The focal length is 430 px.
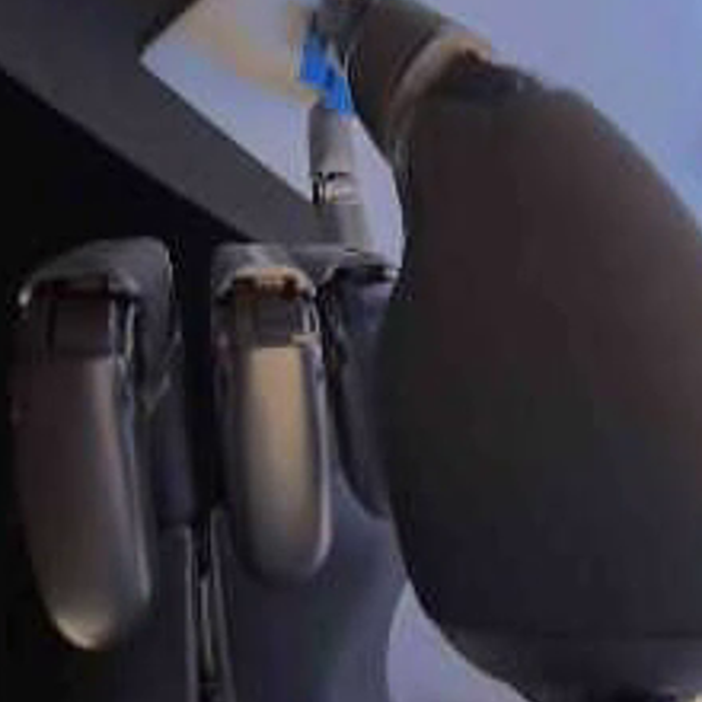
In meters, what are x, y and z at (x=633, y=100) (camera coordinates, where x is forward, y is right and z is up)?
(0.090, 0.076, 0.051)

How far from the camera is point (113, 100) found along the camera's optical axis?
0.163 m

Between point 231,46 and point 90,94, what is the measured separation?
90mm

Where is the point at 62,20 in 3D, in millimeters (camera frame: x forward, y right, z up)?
(124, -115, 88)

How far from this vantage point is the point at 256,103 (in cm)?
14.5

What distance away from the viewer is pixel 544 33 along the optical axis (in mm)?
79

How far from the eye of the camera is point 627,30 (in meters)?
0.071

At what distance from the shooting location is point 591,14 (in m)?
0.070

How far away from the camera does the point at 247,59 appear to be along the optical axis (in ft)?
0.407

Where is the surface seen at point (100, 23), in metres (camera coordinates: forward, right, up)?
(0.124, -0.096, 0.086)

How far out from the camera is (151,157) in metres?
0.202

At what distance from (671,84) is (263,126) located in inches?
5.63

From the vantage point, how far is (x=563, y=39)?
0.259 feet

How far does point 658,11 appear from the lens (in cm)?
6.3
